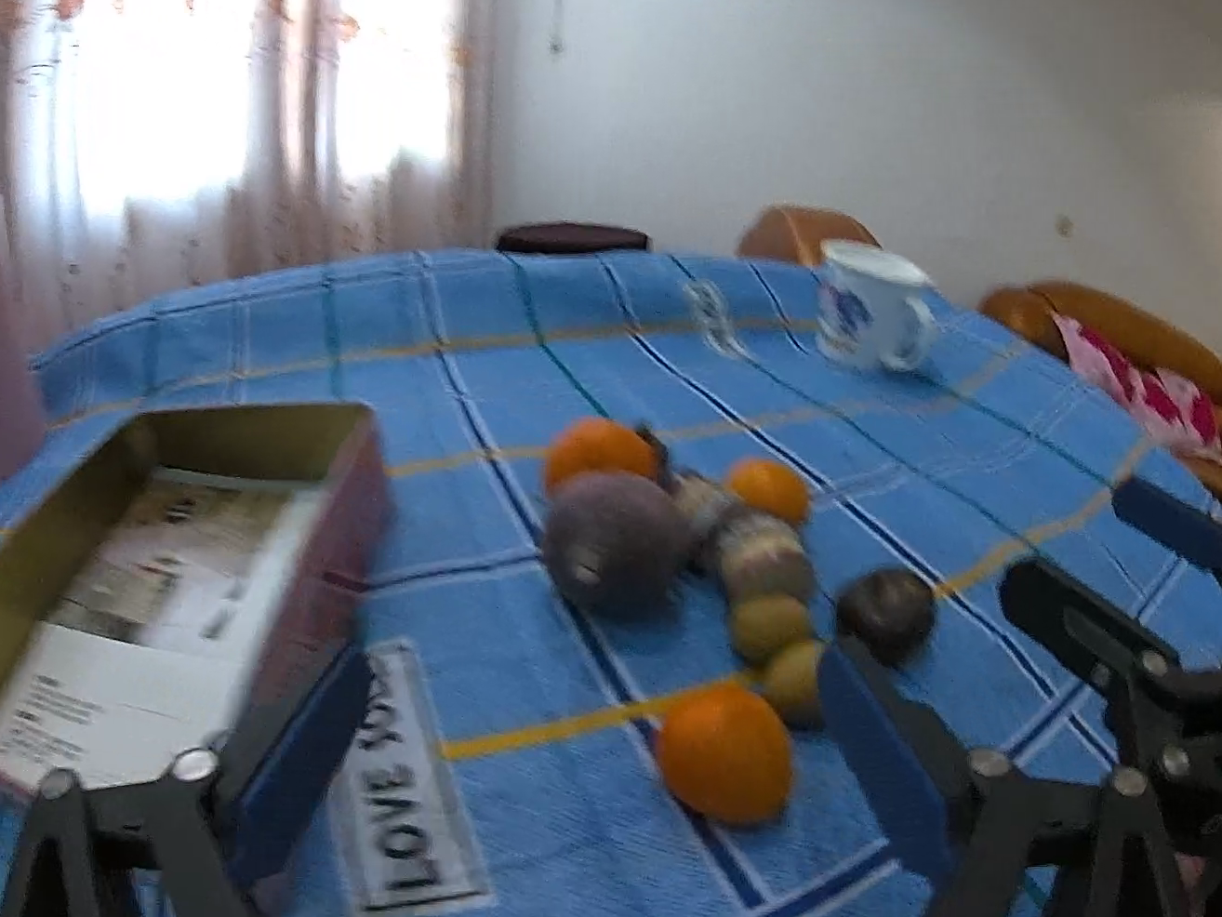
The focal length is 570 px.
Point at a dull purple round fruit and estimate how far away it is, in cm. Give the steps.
Pixel: (616, 539)
Edges: (546, 525), (684, 560)
Size in pixels = sqrt((684 - 546)^2 + (560 - 525)^2) = 142 px
True size ≈ 4.8 cm
Distance from the camera = focal length * true size / size in pixels = 570 * 4.8 / 142 = 19.3 cm
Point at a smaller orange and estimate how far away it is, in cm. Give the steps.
Pixel: (765, 485)
Edges: (732, 468), (810, 504)
Size in pixels = sqrt((810 - 732)^2 + (504 - 468)^2) = 86 px
True size ≈ 3.8 cm
Distance from the camera = focal length * true size / size in pixels = 570 * 3.8 / 86 = 25.2 cm
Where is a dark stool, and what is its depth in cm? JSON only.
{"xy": [538, 237], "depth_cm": 198.1}
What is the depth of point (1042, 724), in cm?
15.1
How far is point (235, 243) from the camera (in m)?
1.09
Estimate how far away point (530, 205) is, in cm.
238.0
